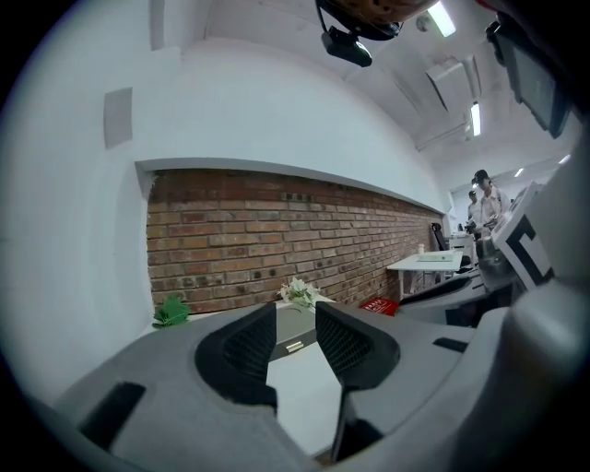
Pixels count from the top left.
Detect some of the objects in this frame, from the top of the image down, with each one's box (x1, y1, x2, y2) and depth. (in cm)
- white flower bouquet: [277, 277, 319, 308], 60.7 cm
- red plastic crate: [360, 297, 398, 316], 85.6 cm

